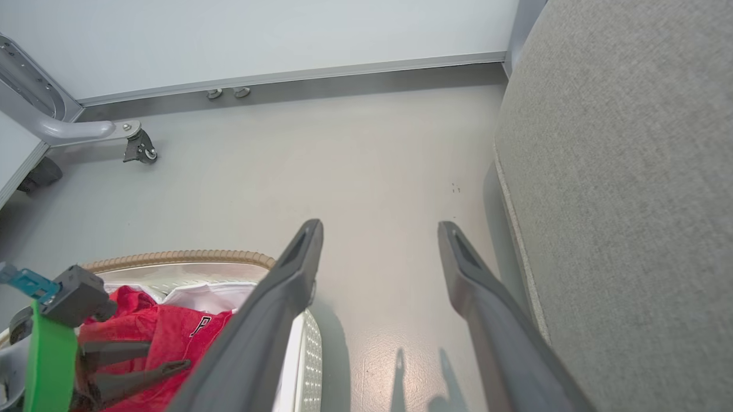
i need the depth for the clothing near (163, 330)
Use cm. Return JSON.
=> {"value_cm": 29.1}
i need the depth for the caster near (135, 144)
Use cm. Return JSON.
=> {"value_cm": 55.5}
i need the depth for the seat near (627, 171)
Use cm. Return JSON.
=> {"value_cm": 14.6}
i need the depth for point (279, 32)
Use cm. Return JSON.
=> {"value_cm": 50.6}
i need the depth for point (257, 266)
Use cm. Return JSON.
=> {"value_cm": 27.8}
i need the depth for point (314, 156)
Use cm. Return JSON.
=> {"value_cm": 54.6}
